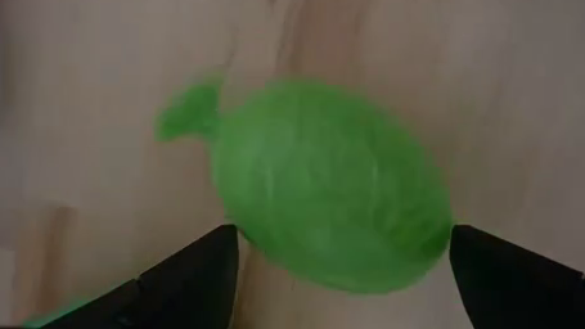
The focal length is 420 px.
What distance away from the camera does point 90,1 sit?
14.6cm

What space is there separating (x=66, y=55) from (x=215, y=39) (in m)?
0.06

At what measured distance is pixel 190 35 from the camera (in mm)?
141

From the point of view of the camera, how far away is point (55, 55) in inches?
5.93

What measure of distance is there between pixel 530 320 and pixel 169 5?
136 millimetres

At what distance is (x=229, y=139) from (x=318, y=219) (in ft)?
0.11

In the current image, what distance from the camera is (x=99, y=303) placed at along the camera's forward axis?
6.6cm

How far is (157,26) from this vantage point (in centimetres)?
14.3

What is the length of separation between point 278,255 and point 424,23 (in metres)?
0.08

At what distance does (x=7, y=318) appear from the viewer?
0.555 feet

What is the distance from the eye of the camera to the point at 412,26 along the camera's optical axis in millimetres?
128

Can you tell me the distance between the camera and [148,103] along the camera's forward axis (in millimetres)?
147

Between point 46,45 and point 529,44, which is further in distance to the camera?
point 46,45

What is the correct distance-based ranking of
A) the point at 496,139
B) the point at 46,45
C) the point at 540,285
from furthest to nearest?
the point at 46,45 → the point at 496,139 → the point at 540,285

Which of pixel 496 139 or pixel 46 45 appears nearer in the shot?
pixel 496 139

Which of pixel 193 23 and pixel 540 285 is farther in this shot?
pixel 193 23

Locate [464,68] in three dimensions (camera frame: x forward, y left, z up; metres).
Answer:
(0.127, -0.053, 0.030)

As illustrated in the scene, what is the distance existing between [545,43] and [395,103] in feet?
0.16

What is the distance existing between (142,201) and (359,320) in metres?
0.09

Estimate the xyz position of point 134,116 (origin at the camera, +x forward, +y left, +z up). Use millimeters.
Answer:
(148, 55, 17)

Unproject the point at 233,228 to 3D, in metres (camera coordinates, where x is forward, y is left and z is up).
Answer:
(0.104, 0.015, -0.016)

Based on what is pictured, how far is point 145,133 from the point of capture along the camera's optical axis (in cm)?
14.8

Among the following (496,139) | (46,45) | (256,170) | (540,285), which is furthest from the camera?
(46,45)
